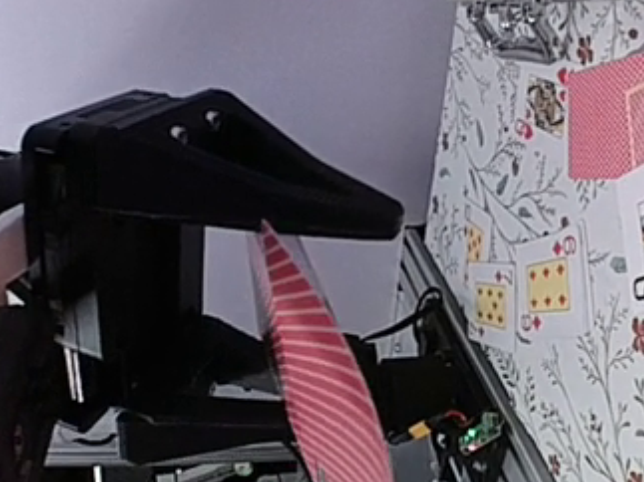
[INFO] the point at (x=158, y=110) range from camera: 18.4 cm
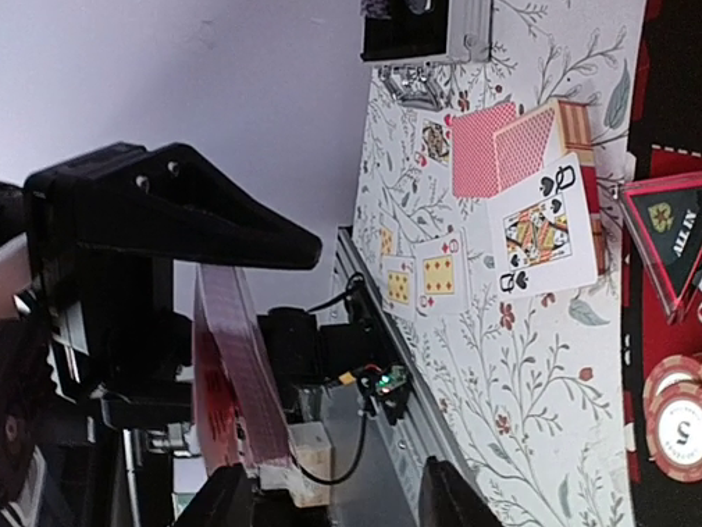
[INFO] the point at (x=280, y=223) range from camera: 16.3 cm
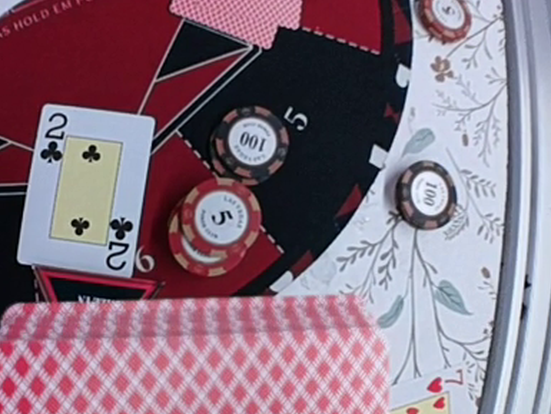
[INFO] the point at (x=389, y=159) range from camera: 29.1 cm
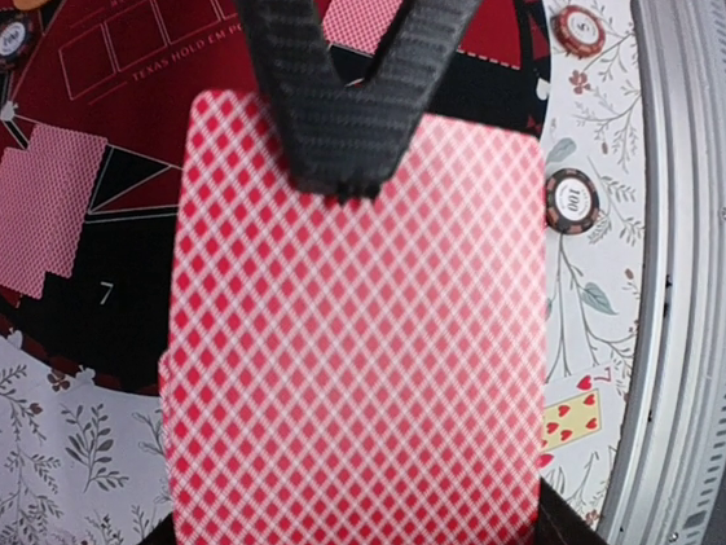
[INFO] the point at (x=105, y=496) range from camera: 23.0 cm
